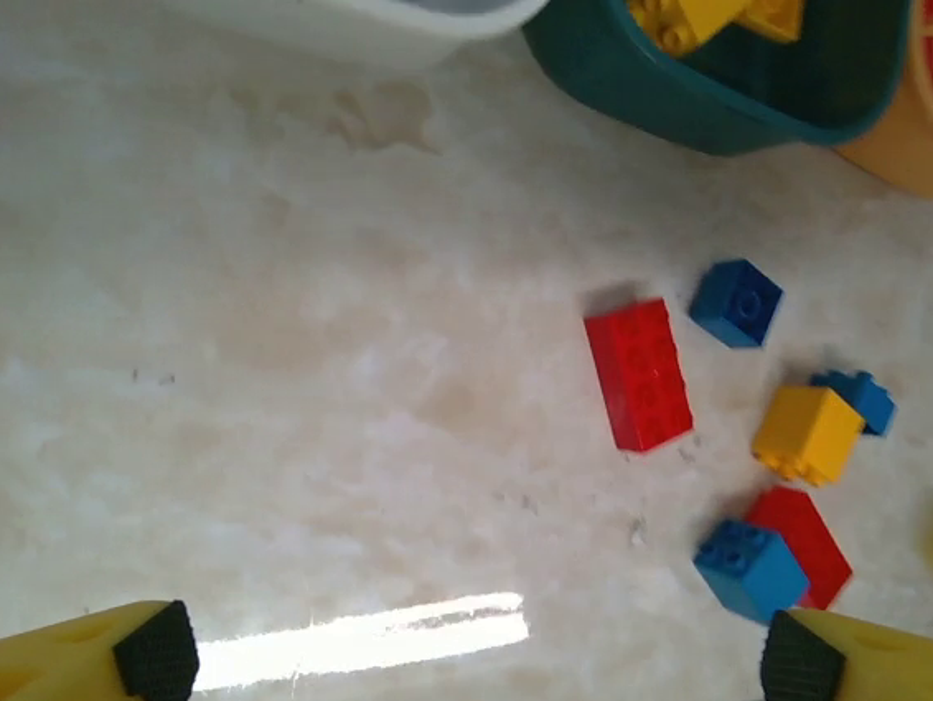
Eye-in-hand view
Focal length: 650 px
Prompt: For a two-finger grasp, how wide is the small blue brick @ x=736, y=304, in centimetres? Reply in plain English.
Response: The small blue brick @ x=736, y=304 is approximately 3.9 cm in width.

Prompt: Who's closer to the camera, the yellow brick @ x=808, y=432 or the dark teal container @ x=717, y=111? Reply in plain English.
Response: Of the yellow brick @ x=808, y=432 and the dark teal container @ x=717, y=111, the lower depth value goes to the dark teal container.

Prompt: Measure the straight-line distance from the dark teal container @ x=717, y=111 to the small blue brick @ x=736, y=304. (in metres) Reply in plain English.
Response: From the dark teal container @ x=717, y=111 to the small blue brick @ x=736, y=304 it is 0.093 m.

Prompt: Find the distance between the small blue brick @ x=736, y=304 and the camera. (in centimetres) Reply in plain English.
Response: The small blue brick @ x=736, y=304 has a depth from the camera of 30.2 cm.

